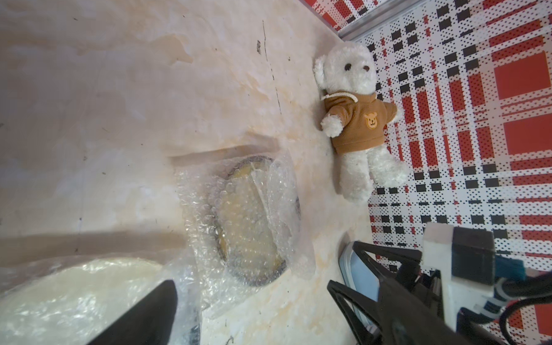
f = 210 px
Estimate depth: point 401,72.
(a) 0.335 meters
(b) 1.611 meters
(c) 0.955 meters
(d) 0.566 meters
d

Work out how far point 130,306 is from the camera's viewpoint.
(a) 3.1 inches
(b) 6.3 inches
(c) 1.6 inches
b

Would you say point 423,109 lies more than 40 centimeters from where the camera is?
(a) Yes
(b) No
a

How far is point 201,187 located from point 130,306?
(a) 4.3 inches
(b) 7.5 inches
a

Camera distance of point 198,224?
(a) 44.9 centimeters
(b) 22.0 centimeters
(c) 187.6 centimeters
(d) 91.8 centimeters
b

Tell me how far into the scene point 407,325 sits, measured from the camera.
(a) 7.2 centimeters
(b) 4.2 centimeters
a

